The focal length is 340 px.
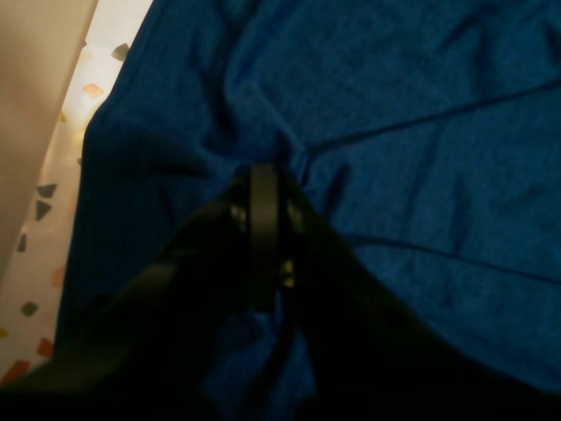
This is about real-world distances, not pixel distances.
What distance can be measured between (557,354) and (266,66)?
0.191 meters

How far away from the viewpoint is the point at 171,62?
17.9 centimetres

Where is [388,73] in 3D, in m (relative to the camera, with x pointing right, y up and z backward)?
(0.054, 0.070, -0.176)

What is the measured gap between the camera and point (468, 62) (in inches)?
6.87

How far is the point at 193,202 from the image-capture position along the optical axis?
0.567 ft

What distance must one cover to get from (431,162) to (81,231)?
0.176m

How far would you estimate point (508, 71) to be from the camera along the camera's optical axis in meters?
0.173

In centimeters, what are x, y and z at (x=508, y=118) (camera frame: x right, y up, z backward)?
(10.9, 4.4, -17.0)

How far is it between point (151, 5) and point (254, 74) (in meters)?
0.069

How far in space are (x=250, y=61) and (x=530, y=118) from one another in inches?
5.52

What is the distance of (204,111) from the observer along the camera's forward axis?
177 millimetres

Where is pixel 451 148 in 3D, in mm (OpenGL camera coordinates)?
(82, 30, -170)

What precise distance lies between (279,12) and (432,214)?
0.429ft

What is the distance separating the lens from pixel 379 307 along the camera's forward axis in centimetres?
6.6

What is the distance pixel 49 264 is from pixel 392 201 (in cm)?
17.1

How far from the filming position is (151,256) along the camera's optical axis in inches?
6.68

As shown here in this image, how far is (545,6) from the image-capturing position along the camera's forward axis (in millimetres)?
175

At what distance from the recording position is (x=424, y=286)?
0.164m
